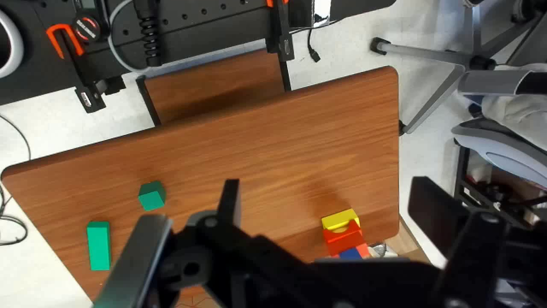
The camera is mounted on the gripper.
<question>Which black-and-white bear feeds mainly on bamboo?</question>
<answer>The giant panda</answer>
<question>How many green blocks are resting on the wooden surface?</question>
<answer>Two green blocks</answer>
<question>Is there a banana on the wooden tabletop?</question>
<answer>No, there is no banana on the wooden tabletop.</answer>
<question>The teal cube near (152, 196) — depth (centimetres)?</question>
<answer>Approximately 45.2 centimetres.</answer>
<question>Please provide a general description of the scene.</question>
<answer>A wooden tabletop holds several brightly coloured blocks, with part of a black gripper visible in the foreground. A dark perforated surface with cables and orange-handled clamps lies along the top, and the legs of an office chair can be seen on the pale floor to the right.</answer>
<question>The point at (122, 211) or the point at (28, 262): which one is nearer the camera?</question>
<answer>The point at (122, 211).</answer>
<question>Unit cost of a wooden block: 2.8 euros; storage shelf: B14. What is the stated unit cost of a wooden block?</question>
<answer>The stated unit cost of a wooden block is 2.8 euros.</answer>
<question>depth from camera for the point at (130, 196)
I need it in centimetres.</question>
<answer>Approximately 48.7 centimetres.</answer>
